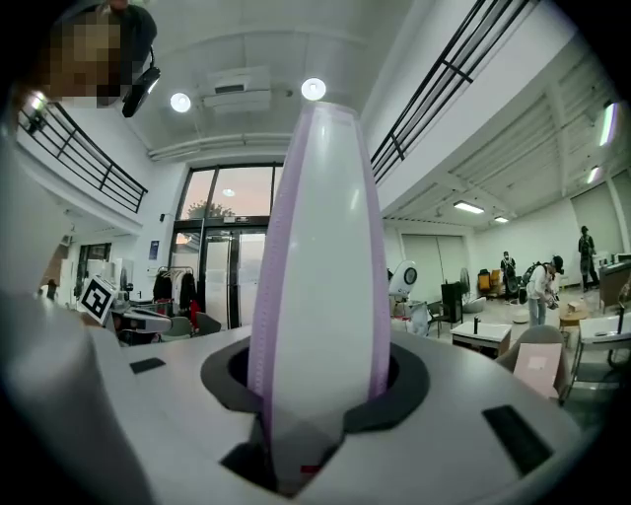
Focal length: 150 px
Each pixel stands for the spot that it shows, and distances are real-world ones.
Can you estimate how far the point at (192, 188) is from the point at (438, 336)? Reply in plain English.
It comes to 7.43 m.
The point at (438, 336) is it farther from camera than the point at (192, 188)? (Y/N)
N.
How much distance lies between the point at (256, 242) and the point at (372, 157), point to point? Reply in plain English.
Close to 3.34 m.
I need to know: is the point at (372, 157) over 5.9 m from the camera? (Y/N)
N.
